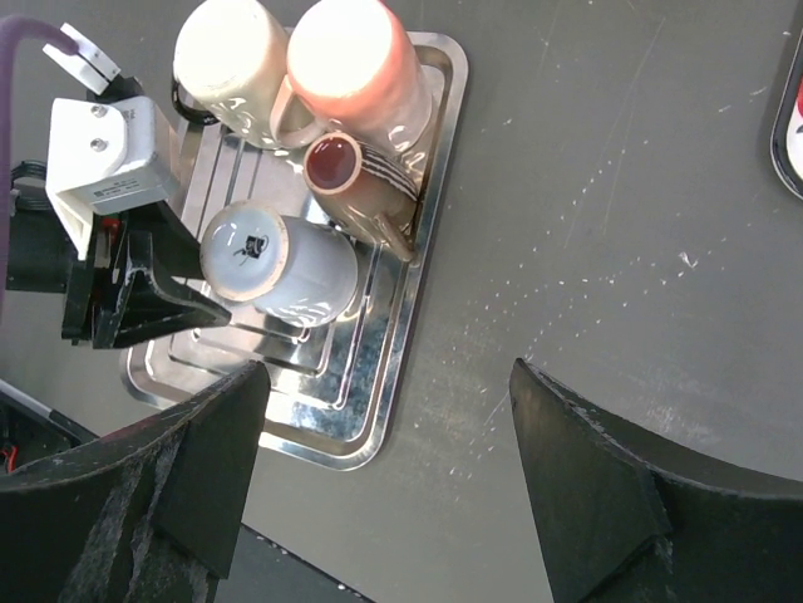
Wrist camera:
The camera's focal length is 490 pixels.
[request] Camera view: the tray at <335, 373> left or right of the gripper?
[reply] Left
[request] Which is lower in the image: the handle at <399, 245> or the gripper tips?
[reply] The gripper tips
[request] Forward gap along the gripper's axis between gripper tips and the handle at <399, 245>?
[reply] 7.5 in
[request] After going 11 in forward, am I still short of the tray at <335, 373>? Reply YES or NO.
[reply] NO
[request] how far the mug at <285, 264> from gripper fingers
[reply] 7.5 in
